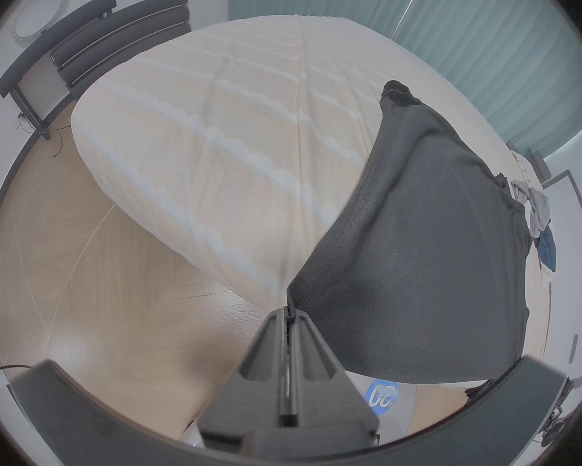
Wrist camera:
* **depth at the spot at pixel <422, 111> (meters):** 0.197
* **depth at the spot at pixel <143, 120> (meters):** 0.129
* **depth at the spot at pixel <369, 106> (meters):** 0.204
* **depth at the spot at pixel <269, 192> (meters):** 0.135
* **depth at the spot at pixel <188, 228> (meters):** 0.123
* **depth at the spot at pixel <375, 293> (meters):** 0.142
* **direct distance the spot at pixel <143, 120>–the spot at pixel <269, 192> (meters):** 0.172
